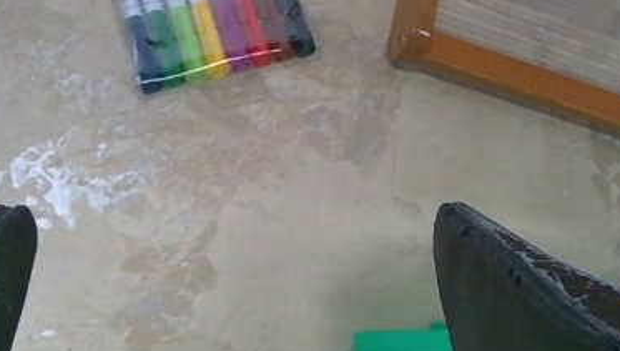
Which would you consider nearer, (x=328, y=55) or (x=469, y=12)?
(x=328, y=55)

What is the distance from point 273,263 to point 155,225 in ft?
0.212

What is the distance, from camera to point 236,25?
383 millimetres

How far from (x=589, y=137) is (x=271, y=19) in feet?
0.687

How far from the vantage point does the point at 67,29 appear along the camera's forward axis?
0.370 meters

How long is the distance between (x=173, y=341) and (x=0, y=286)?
242 millimetres

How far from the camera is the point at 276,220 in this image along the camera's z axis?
38.5 cm

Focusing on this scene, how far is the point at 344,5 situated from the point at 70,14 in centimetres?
15.7

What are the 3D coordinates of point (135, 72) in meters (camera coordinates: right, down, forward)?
(-0.094, -0.055, 0.375)

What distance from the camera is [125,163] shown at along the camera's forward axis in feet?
1.206

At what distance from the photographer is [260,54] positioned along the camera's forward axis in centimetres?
38.5

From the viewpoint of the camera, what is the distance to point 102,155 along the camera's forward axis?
36.5 cm

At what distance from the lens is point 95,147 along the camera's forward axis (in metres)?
0.365

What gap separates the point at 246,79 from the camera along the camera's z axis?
0.393 meters

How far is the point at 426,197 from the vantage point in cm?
41.0

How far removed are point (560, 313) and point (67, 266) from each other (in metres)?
0.302

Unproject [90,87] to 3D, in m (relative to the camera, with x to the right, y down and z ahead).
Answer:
(-0.116, -0.047, 0.369)

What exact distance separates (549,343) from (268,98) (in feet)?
1.022

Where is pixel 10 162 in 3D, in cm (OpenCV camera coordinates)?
(-15.1, -0.7, 35.2)
